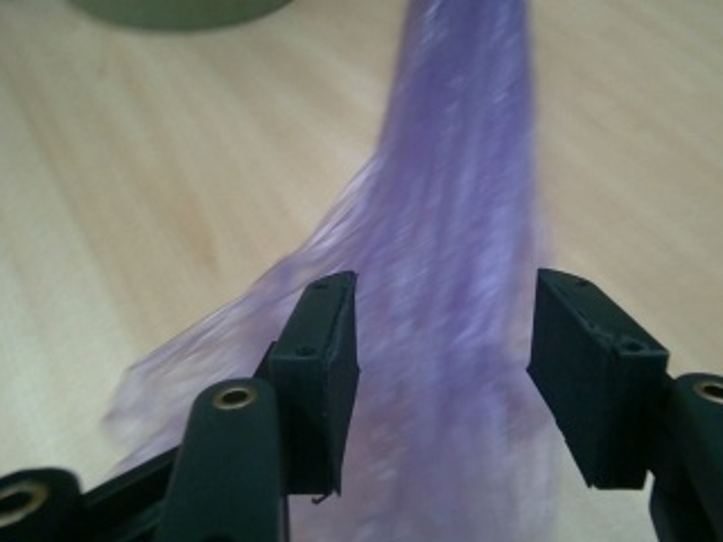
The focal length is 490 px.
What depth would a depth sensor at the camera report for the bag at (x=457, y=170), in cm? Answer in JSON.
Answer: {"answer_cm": 23.8}
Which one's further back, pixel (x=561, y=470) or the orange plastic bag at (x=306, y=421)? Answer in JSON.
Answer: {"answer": null}
